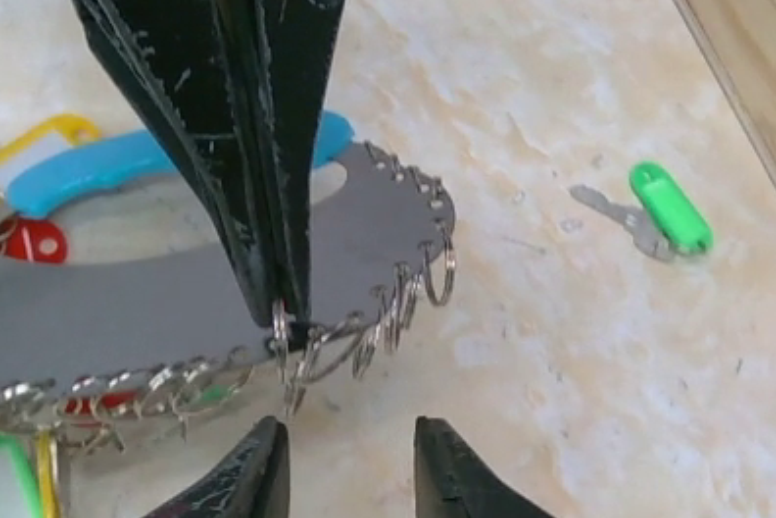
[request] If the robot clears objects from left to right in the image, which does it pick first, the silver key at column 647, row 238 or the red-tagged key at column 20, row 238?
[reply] The red-tagged key
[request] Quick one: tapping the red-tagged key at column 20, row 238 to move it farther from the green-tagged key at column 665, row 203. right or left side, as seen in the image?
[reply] Right
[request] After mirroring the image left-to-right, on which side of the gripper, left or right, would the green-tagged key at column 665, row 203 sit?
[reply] Left
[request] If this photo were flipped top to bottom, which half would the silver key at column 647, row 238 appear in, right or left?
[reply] Right
